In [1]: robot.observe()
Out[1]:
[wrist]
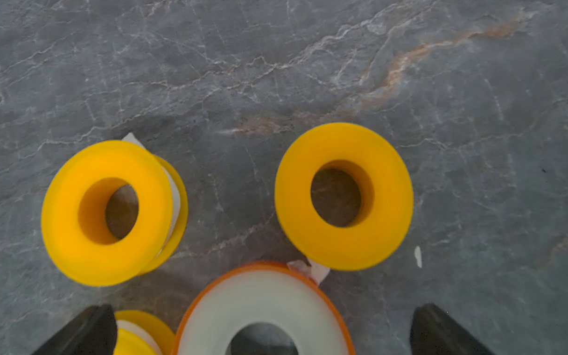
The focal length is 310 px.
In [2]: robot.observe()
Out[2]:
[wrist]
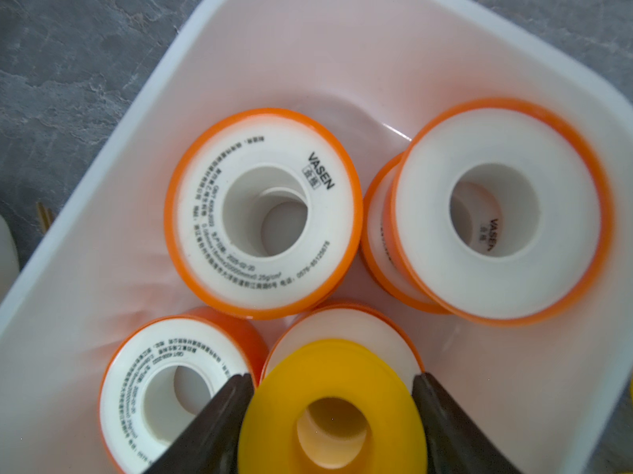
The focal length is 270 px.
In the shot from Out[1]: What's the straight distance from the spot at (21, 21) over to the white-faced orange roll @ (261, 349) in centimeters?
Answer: 21.8 centimetres
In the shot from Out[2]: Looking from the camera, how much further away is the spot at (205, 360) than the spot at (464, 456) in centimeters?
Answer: The gap is 5.9 centimetres.
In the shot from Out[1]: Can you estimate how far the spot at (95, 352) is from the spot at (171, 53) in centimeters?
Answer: About 13.7 centimetres.
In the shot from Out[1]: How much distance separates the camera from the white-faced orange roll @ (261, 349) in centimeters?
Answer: Its depth is about 15.2 centimetres.
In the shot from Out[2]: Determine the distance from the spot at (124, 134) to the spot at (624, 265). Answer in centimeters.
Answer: roughly 16.0 centimetres
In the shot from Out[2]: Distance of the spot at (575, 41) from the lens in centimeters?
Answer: That's 14.0 centimetres.
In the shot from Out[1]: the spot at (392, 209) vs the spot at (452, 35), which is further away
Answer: It's the spot at (452, 35).
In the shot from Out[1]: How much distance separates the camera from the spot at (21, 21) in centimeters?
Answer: Depth: 16.9 centimetres.
